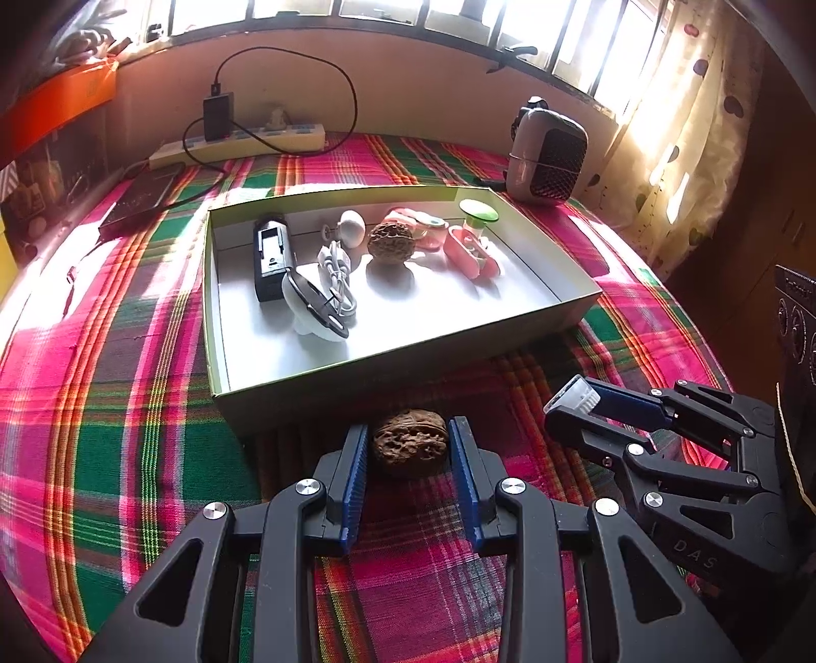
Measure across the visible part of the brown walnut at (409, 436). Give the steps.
True span ≈ 2.7 cm
Endpoints: (409, 409), (409, 478)
Apparent span = 478 - 409 = 69 px
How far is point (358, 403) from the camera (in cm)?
14.4
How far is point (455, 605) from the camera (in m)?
0.095
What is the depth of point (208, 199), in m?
0.240
